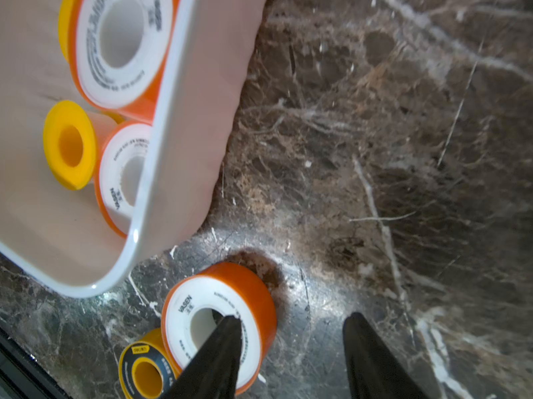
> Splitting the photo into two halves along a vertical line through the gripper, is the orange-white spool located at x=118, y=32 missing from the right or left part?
right
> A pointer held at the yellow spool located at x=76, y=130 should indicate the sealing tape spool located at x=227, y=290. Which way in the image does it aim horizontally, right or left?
right
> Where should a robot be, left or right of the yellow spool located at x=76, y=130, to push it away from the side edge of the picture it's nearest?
left
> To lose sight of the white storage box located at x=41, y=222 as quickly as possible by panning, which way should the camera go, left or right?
right
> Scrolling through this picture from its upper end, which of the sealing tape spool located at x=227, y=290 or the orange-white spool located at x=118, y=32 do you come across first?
the orange-white spool
